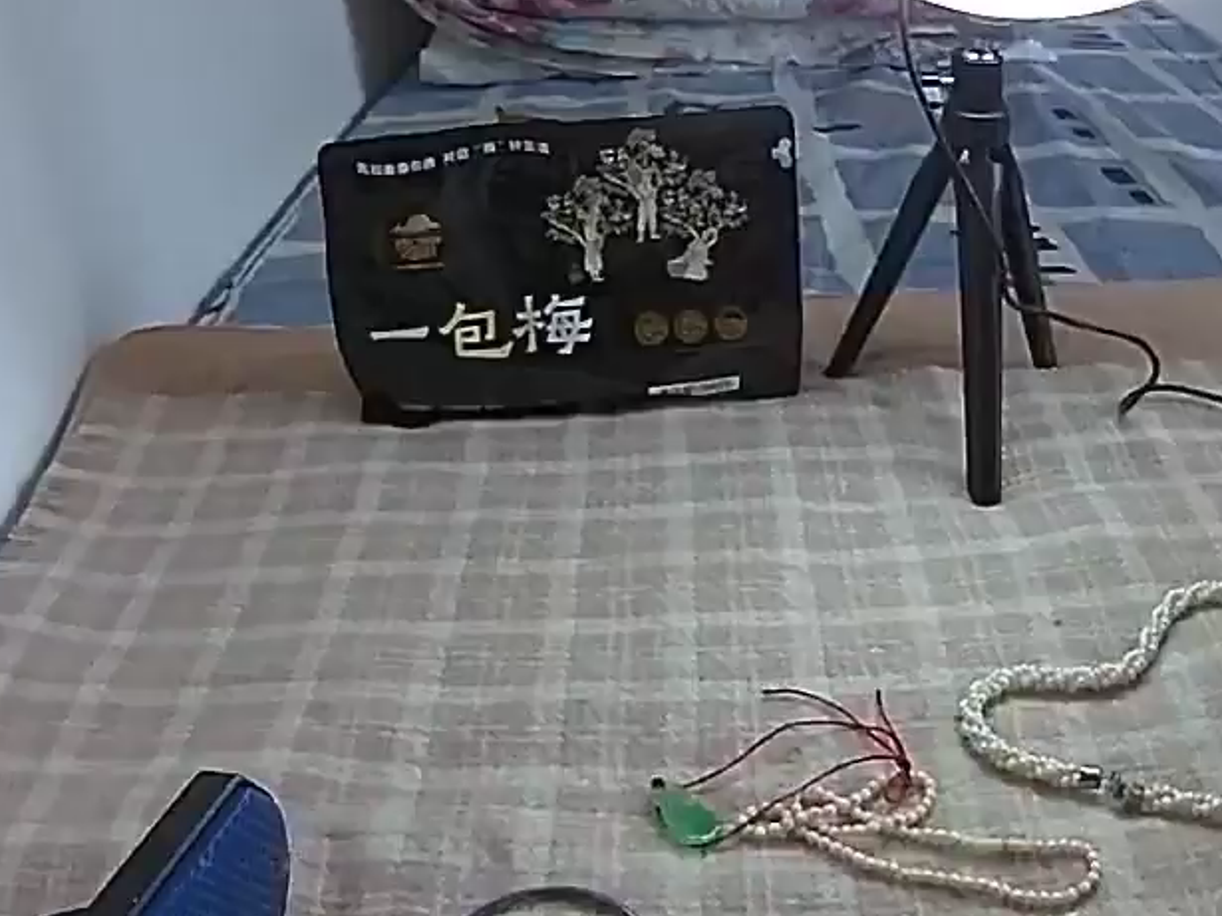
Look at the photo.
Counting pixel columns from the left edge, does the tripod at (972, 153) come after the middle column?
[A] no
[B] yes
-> B
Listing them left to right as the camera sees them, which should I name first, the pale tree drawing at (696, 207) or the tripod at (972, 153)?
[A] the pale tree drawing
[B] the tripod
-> A
